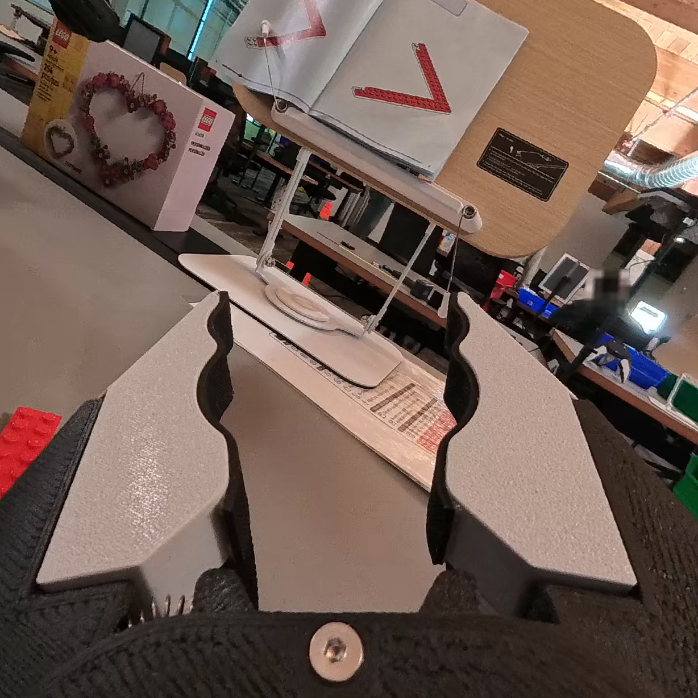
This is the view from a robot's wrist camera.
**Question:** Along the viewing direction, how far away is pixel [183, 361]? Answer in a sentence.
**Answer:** From where the picture was taken, pixel [183, 361] is about 0.101 m away.

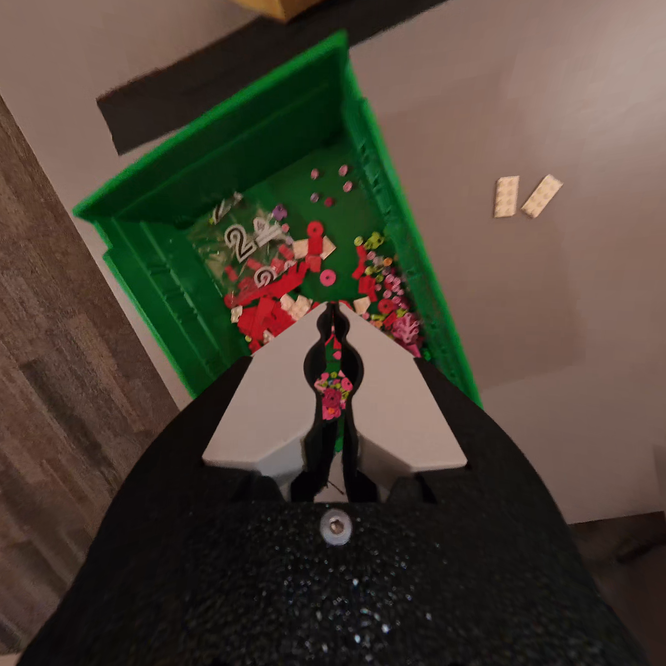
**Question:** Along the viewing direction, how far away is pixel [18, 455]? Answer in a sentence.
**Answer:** From where the picture was taken, pixel [18, 455] is about 1.530 m away.

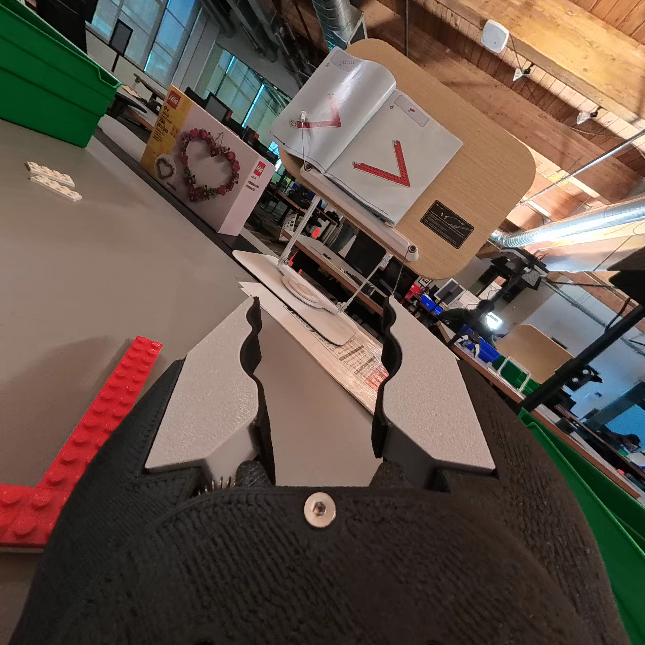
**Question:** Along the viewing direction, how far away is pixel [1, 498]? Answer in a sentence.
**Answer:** From where the picture was taken, pixel [1, 498] is about 0.088 m away.

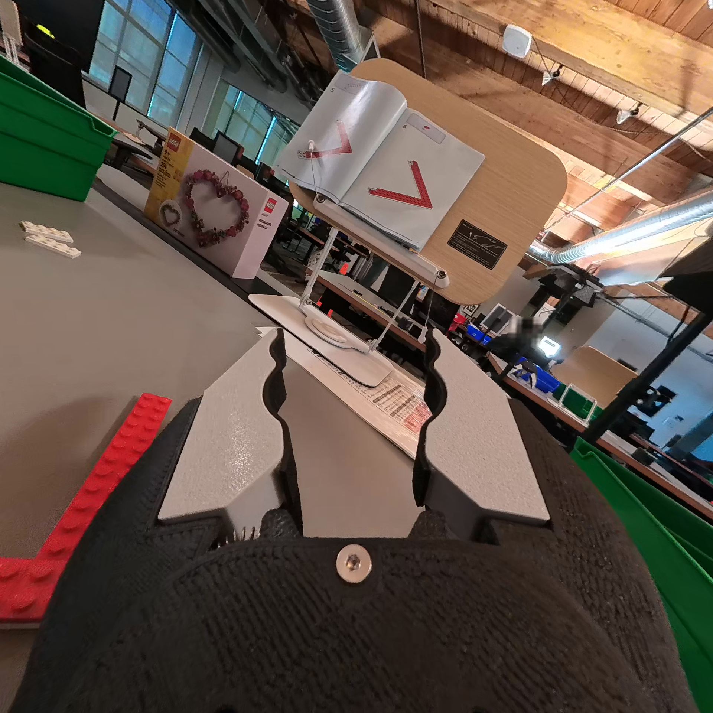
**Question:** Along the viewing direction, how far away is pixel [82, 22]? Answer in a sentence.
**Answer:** From where the picture was taken, pixel [82, 22] is about 3.564 m away.

